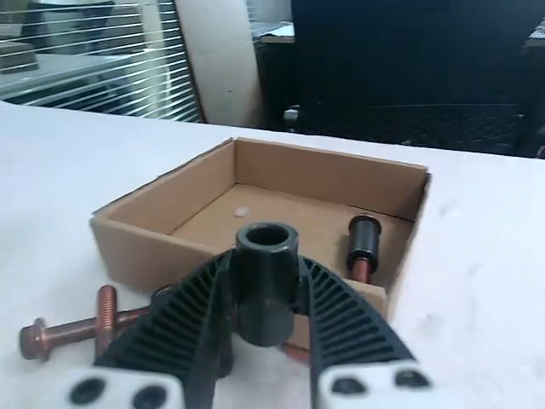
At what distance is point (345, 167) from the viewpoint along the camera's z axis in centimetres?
28.5

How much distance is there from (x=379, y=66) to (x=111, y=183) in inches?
18.70

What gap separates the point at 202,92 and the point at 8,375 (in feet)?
3.267

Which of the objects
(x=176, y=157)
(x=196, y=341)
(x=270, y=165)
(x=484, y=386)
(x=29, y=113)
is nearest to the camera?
(x=196, y=341)

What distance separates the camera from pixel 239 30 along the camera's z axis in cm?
121.3

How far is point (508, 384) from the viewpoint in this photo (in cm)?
17.2

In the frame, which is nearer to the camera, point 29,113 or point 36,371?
point 36,371

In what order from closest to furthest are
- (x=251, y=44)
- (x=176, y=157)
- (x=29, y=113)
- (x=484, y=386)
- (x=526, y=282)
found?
(x=484, y=386) → (x=526, y=282) → (x=176, y=157) → (x=29, y=113) → (x=251, y=44)

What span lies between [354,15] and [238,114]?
2.272 feet

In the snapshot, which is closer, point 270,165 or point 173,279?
point 173,279

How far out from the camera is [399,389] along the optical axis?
7.2cm

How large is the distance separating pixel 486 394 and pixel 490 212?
0.547 ft

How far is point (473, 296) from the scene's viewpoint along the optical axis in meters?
0.219

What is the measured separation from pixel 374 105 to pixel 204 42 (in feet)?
2.031

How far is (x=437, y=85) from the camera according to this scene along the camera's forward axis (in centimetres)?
61.2

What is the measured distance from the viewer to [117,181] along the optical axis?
0.354 m

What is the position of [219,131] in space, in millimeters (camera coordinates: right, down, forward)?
(-78, -90, 473)

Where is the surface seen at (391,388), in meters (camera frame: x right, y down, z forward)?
(0.020, 0.034, 0.072)

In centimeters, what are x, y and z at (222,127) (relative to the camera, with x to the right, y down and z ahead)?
(-7.7, -9.9, 49.0)

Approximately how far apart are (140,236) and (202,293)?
0.337ft

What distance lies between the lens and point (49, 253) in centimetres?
26.0

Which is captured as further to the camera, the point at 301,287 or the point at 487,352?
the point at 487,352

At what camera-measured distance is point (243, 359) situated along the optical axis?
0.602ft
